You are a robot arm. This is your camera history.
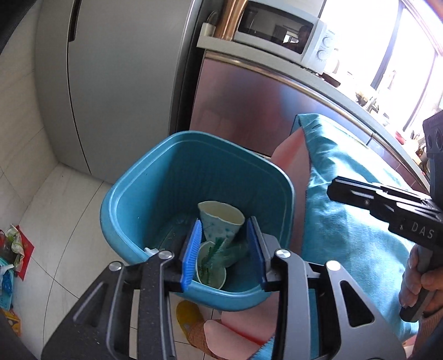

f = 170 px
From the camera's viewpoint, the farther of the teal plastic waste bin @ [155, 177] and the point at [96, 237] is the point at [96, 237].
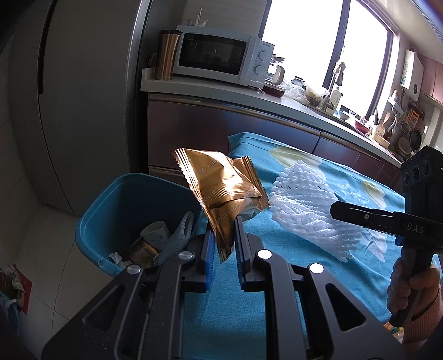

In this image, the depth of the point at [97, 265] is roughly 0.158 metres.
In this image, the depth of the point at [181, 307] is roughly 0.050 metres.
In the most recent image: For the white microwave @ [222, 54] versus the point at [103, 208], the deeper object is the white microwave @ [222, 54].
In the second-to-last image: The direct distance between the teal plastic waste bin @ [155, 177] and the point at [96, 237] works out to 0.732 metres.
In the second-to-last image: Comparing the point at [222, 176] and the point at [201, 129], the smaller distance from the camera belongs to the point at [222, 176].
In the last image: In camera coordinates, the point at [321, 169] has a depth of 0.394 metres.
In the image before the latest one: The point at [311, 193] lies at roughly 0.167 metres from the camera.
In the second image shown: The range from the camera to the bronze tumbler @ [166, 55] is 0.466 metres.
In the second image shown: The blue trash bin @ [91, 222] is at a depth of 0.221 metres.
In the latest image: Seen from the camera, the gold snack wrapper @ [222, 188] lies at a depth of 0.123 metres.
